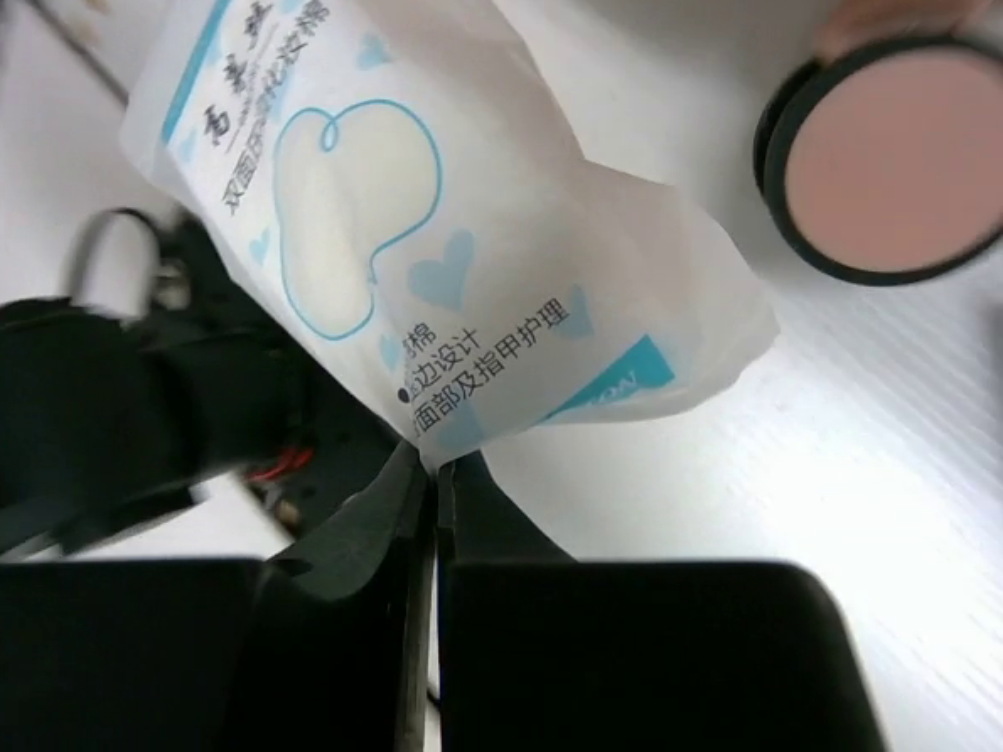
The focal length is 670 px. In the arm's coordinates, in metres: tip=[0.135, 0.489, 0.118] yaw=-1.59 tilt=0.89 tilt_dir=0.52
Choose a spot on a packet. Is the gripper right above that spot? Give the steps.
Packet: pixel (415, 230)
Going straight down, the gripper lands at: (610, 369)
Offset right in the image ≈ 0.013 m (as if seen from straight overhead; perspective puts the point's pixel left of the landing spot)
Offset up in the image ≈ 0.045 m
Image right, in the arm's axes = (cos(yaw), sin(yaw)) = (cos(-1.59), sin(-1.59)) = (-0.019, -1.000)
Image up, in the arm's axes = (-sin(yaw), cos(yaw)) = (1.000, -0.019)
Move = offset right · image right + offset up · image up = 0.013 · (-0.019, -1.000) + 0.045 · (1.000, -0.019) = (0.045, -0.014) m
Goal = tip + move = (0.135, 0.489) + (0.045, -0.014) = (0.180, 0.475) m
Distance to move = √(0.045² + (-0.014)²) = 0.047 m
Lined up (within 0.02 m)? 0.047 ≥ 0.02, so no
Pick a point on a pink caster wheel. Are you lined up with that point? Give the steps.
Pink caster wheel: pixel (894, 152)
Going straight down, the gripper lands at: (610, 369)
Offset right in the image ≈ 0.082 m
Offset up in the image ≈ 0.061 m
Image right, in the arm's axes = (cos(yaw), sin(yaw)) = (cos(-1.59), sin(-1.59)) = (-0.019, -1.000)
Image up, in the arm's axes = (-sin(yaw), cos(yaw)) = (1.000, -0.019)
Move = offset right · image right + offset up · image up = 0.082 · (-0.019, -1.000) + 0.061 · (1.000, -0.019) = (0.059, -0.083) m
Goal = tip + move = (0.135, 0.489) + (0.059, -0.083) = (0.194, 0.406) m
Distance to move = √(0.059² + (-0.083)²) = 0.102 m
Lined up (within 0.02 m)? 0.102 ≥ 0.02, so no
